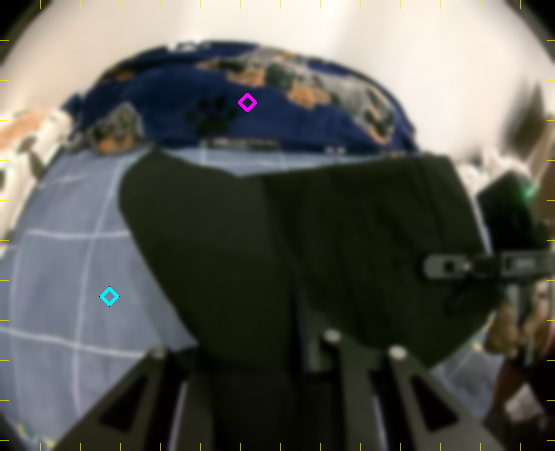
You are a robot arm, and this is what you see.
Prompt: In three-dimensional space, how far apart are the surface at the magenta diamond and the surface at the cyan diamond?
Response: Roughly 31.6 centimetres in a straight line.

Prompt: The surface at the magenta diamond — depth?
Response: Roughly 29.8 centimetres.

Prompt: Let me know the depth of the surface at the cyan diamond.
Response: 15.1 centimetres.

